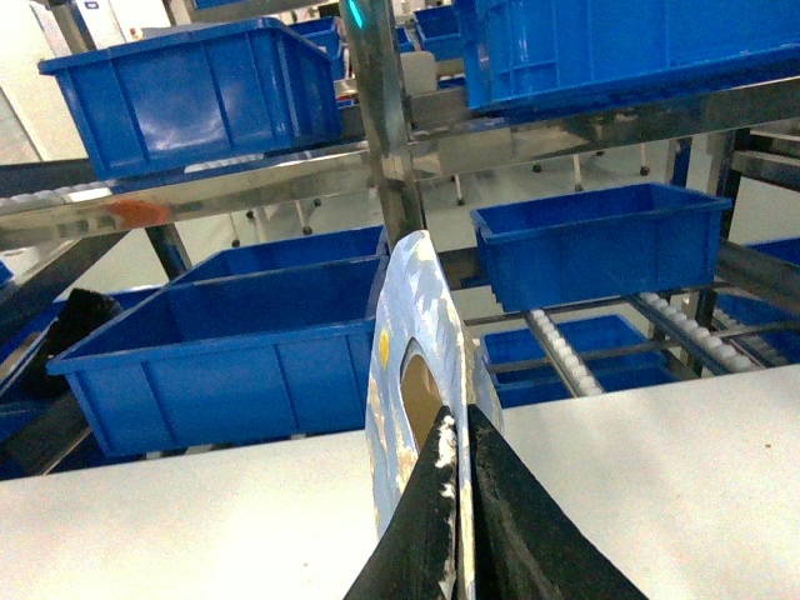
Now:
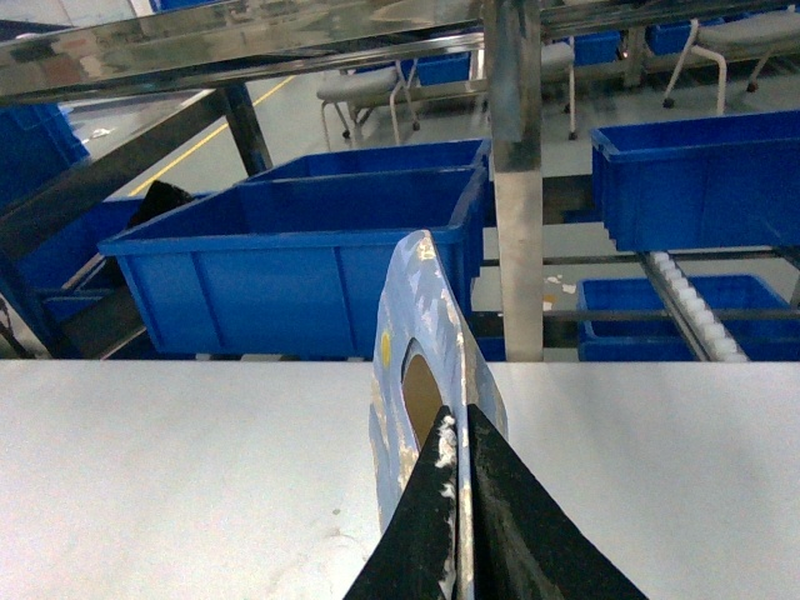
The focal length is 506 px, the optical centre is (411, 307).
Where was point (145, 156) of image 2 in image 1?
[71, 271]
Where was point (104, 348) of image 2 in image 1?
[46, 461]
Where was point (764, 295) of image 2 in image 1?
[628, 332]
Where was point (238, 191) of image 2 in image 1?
[167, 296]
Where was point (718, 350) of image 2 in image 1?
[582, 386]
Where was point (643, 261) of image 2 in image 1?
[525, 318]
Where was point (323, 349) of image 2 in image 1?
[268, 431]
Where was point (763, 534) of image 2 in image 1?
[614, 516]
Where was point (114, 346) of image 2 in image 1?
[55, 459]
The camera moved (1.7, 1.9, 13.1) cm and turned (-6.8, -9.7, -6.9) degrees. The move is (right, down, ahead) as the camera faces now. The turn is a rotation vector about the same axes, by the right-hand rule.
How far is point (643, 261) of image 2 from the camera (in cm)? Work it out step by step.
Same point in image 1: (525, 318)
Lens distortion: small
Without the rotation = (525, 318) rotated by (6.8, 9.7, 6.9) degrees = (621, 277)
Disparity in x = 621 - 643 = -22 px
Pixels from centre = 621 - 411 = 210 px
Depth = (focal length * move right - pixels from centre * move ahead) / disparity = (506 * 1.7 - 210 * 13.1) / (-22) = (860.2 - 2751) / (-22) = -1890.8 / (-22) = 85.9 cm
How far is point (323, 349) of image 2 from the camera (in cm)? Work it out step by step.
Same point in image 1: (268, 431)
Lens distortion: small
Without the rotation = (268, 431) rotated by (6.8, 9.7, 6.9) degrees = (349, 354)
Disparity in x = 349 - 323 = 26 px
Pixels from centre = 349 - 411 = -62 px
Depth = (focal length * move right - pixels from centre * move ahead) / disparity = (506 * 1.7 - (-62) * 13.1) / 26 = (860.2 - (-812.2)) / 26 = 1672.4 / 26 = 64.3 cm
